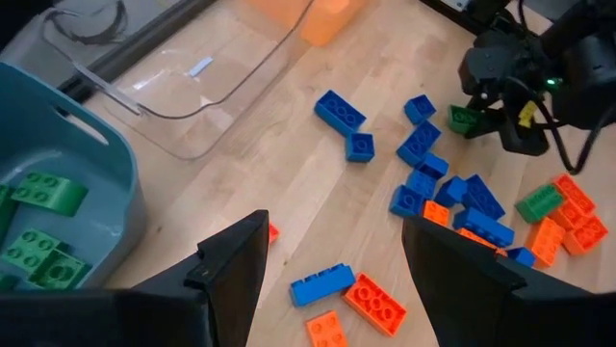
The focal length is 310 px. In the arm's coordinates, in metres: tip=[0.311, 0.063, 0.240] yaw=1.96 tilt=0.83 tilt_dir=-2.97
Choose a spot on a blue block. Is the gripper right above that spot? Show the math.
Blue block: pixel (334, 279)
Going straight down, the gripper lands at: (266, 296)
Offset right in the picture ≈ 0.064 m
Offset up in the picture ≈ 0.016 m
Picture right, in the arm's axes = (cos(yaw), sin(yaw)) = (cos(1.96), sin(1.96)) = (-0.379, 0.925)
Picture up, in the arm's axes = (-sin(yaw), cos(yaw)) = (-0.925, -0.379)
Move = offset right · picture right + offset up · picture up = 0.064 · (-0.379, 0.925) + 0.016 · (-0.925, -0.379) = (-0.039, 0.053) m
Target = tip + move = (0.311, 0.063) + (-0.039, 0.053) = (0.272, 0.116) m
Distance to move = √((-0.039)² + 0.053²) = 0.066 m
Lined up (within 0.02 m)? 0.066 ≥ 0.02, so no
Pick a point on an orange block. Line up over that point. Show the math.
Orange block: pixel (325, 332)
Going straight down, the gripper lands at: (266, 296)
Offset right in the picture ≈ 0.058 m
Offset up in the picture ≈ -0.032 m
Picture right, in the arm's axes = (cos(yaw), sin(yaw)) = (cos(1.96), sin(1.96)) = (-0.379, 0.925)
Picture up, in the arm's axes = (-sin(yaw), cos(yaw)) = (-0.925, -0.379)
Move = offset right · picture right + offset up · picture up = 0.058 · (-0.379, 0.925) + (-0.032) · (-0.925, -0.379) = (0.008, 0.066) m
Target = tip + move = (0.311, 0.063) + (0.008, 0.066) = (0.319, 0.129) m
Distance to move = √(0.008² + 0.066²) = 0.066 m
Lined up before the move (within 0.02 m)? 0.066 ≥ 0.02, so no
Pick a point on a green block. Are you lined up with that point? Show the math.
Green block: pixel (45, 191)
Going straight down, the gripper lands at: (266, 296)
Offset right in the picture ≈ -0.220 m
Offset up in the picture ≈ 0.086 m
Picture right, in the arm's axes = (cos(yaw), sin(yaw)) = (cos(1.96), sin(1.96)) = (-0.379, 0.925)
Picture up, in the arm's axes = (-sin(yaw), cos(yaw)) = (-0.925, -0.379)
Move = offset right · picture right + offset up · picture up = -0.220 · (-0.379, 0.925) + 0.086 · (-0.925, -0.379) = (0.004, -0.236) m
Target = tip + move = (0.311, 0.063) + (0.004, -0.236) = (0.315, -0.173) m
Distance to move = √(0.004² + (-0.236)²) = 0.236 m
Lined up (within 0.02 m)? 0.236 ≥ 0.02, so no
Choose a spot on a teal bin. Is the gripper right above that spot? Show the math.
Teal bin: pixel (50, 146)
Going straight down, the gripper lands at: (266, 296)
Offset right in the picture ≈ -0.238 m
Offset up in the picture ≈ 0.140 m
Picture right, in the arm's axes = (cos(yaw), sin(yaw)) = (cos(1.96), sin(1.96)) = (-0.379, 0.925)
Picture up, in the arm's axes = (-sin(yaw), cos(yaw)) = (-0.925, -0.379)
Move = offset right · picture right + offset up · picture up = -0.238 · (-0.379, 0.925) + 0.140 · (-0.925, -0.379) = (-0.039, -0.273) m
Target = tip + move = (0.311, 0.063) + (-0.039, -0.273) = (0.272, -0.210) m
Distance to move = √((-0.039)² + (-0.273)²) = 0.276 m
Lined up (within 0.02 m)? 0.276 ≥ 0.02, so no
